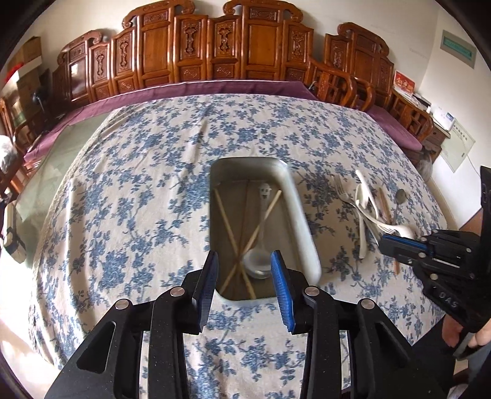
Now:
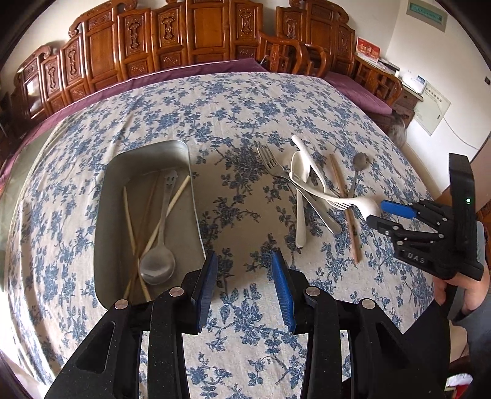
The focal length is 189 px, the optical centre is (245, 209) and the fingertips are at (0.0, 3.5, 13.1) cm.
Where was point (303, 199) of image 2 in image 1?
[363, 222]
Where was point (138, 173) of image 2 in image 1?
[229, 179]
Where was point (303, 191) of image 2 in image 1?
[363, 216]
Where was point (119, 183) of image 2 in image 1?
[212, 185]
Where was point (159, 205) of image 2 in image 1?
[255, 211]
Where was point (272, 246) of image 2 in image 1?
[344, 255]
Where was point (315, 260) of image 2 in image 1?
[370, 269]
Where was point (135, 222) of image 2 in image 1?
[233, 224]
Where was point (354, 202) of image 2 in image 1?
[396, 228]
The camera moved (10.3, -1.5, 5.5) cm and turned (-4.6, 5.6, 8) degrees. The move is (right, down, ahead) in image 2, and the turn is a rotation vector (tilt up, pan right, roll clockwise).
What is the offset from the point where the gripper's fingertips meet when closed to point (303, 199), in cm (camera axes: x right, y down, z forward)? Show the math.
Same point in image 1: (363, 222)
Lens distortion: too large to triangulate
Depth ≈ 26.6 cm
Right of the camera ≈ 8.4 cm
Down from the camera ≈ -1.4 cm
From the fingertips = (right, down, depth) - fingertips = (8.4, -1.4, 26.6) - (0.0, 3.5, 13.1) = (8.4, -4.9, 13.5) cm
Would the fingertips close on that exact spot? no
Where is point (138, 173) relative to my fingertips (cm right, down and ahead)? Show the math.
Same point in image 1: (229, 179)
Lens distortion: too large to triangulate
Depth ≈ 25.8 cm
Right of the camera ≈ -16.6 cm
Down from the camera ≈ -5.5 cm
From the fingertips = (right, down, depth) - fingertips = (-16.6, -5.5, 25.8) - (0.0, 3.5, 13.1) = (-16.6, -9.0, 12.7) cm
Would the fingertips close on that exact spot? no
